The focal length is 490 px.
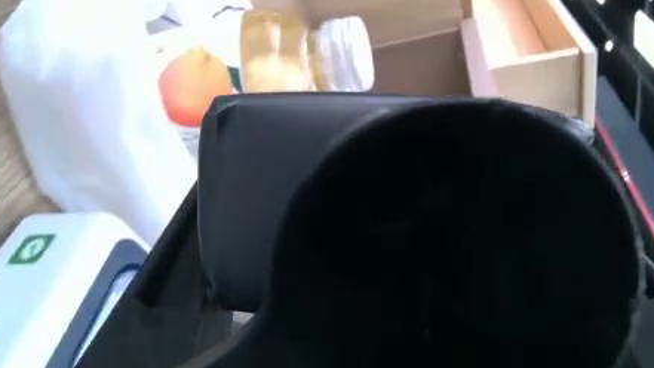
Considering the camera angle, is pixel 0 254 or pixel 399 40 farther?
pixel 399 40

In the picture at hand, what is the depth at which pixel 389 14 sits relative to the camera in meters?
0.805

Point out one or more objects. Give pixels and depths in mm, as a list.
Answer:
- scanner (15, 325): 194 mm

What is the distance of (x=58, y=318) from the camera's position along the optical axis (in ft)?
0.653

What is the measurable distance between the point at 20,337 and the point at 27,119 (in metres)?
0.118

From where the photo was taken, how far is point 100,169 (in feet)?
0.851

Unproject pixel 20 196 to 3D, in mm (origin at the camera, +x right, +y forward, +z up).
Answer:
(-162, 257, -7)

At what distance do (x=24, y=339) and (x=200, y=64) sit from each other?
14.9 centimetres

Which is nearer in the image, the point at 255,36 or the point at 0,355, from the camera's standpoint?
the point at 0,355

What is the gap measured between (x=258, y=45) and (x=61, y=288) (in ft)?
0.485

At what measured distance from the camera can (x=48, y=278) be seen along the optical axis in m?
0.212

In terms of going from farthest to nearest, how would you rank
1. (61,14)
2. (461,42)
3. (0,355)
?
(461,42), (61,14), (0,355)

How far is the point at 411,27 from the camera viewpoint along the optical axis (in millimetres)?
812

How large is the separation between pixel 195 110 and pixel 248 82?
34mm

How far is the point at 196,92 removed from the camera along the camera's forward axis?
0.835 feet

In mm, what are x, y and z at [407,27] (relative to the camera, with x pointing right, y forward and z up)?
(135, 813, 264)

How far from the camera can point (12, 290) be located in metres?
0.210

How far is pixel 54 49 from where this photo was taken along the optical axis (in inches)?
9.40
